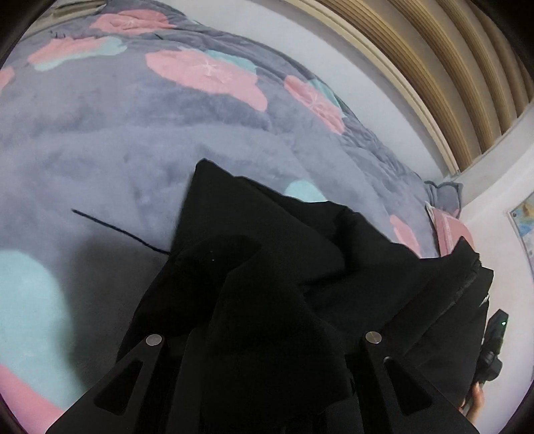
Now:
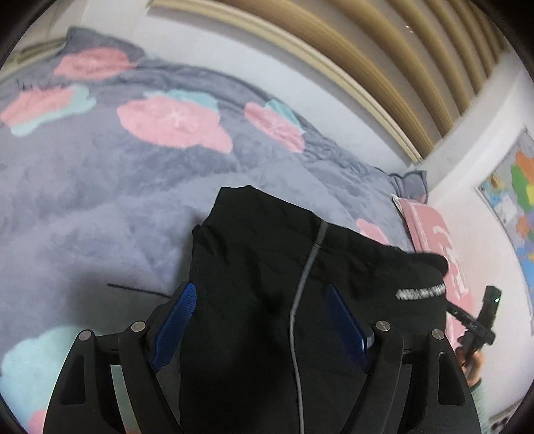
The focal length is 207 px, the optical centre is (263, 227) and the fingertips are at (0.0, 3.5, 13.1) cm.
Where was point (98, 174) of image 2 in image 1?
[107, 102]
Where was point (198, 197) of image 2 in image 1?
[216, 139]
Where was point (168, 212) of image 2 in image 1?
[174, 145]
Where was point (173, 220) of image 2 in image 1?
[177, 155]
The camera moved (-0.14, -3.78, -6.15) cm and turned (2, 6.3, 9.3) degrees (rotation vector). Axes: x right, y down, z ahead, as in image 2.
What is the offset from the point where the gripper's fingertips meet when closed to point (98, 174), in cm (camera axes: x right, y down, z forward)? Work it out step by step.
Same point in image 1: (107, 102)
Lens distortion: too large to triangulate
Depth by eye: about 19.4 cm
Right of the camera: about -20.8 cm
Down from the camera: about -6.8 cm
Offset = (right, down, depth) - fingertips = (-20.8, -6.8, 19.4) - (0.0, 3.5, 13.1) = (-20.8, -10.3, 6.3) cm
If I closed now, would that point be between the fingertips? no
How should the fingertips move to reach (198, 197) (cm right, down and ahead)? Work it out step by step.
Same point in image 1: (216, 139)
Lens distortion: too large to triangulate
Depth by eye: about 27.5 cm
Right of the camera: about -8.9 cm
Down from the camera: about -4.2 cm
Offset = (right, down, depth) - fingertips = (-8.9, -4.2, 27.5) - (0.0, 3.5, 13.1) = (-8.9, -7.7, 14.4) cm
If I closed now, would that point be between the fingertips? no
